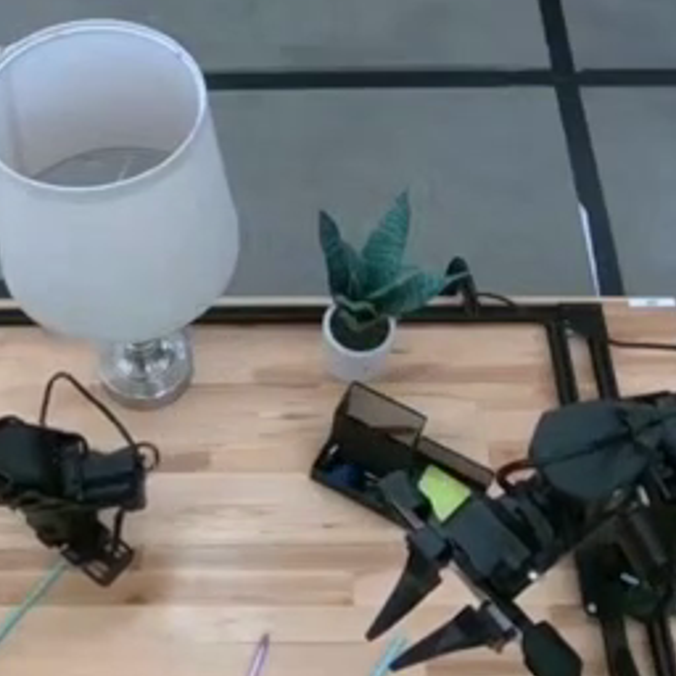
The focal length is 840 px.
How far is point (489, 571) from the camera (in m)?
0.519
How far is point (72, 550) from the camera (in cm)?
98.7
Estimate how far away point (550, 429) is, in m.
0.510
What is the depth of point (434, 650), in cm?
57.8
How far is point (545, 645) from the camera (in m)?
0.531
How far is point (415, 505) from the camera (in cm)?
59.5
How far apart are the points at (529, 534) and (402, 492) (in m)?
0.091
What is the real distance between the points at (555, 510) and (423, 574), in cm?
9.8
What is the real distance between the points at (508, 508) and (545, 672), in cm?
10.9
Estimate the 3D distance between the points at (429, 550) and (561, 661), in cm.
11.2
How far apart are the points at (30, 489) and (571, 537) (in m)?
0.486
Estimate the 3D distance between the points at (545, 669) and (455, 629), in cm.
6.4
